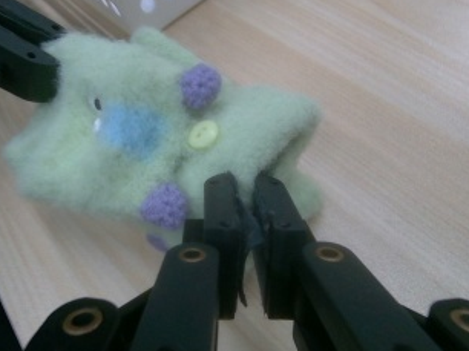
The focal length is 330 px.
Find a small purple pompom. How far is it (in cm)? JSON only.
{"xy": [201, 77], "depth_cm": 9.6}
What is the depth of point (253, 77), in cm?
17.8
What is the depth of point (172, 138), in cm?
9.8
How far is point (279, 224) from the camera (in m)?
0.074
